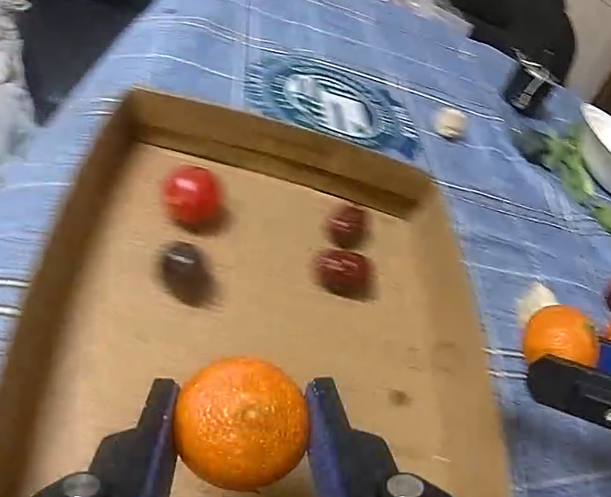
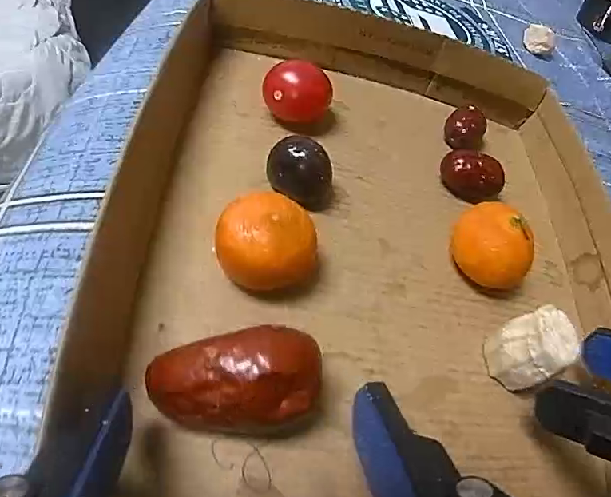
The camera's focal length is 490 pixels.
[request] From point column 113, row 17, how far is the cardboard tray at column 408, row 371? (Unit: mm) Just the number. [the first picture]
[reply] 1137
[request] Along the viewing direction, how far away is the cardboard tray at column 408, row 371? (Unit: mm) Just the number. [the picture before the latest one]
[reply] 246
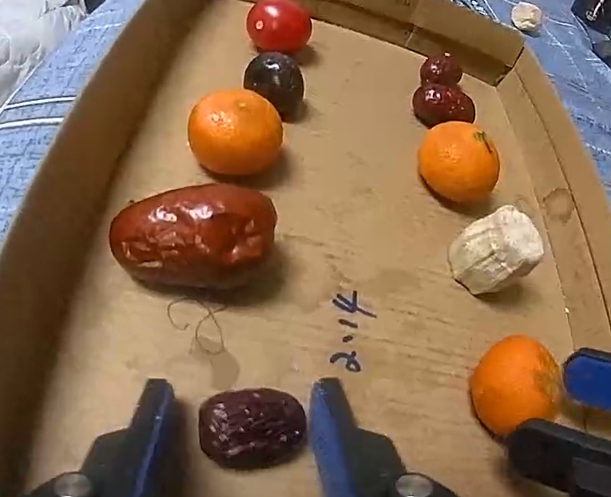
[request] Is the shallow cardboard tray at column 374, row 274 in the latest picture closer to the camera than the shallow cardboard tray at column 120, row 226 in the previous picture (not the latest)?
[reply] nope
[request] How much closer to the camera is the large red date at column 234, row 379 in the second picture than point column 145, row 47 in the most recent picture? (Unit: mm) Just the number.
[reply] 60
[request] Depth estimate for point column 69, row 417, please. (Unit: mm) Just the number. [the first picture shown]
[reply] 166
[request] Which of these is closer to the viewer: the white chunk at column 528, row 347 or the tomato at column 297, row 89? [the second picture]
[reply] white chunk
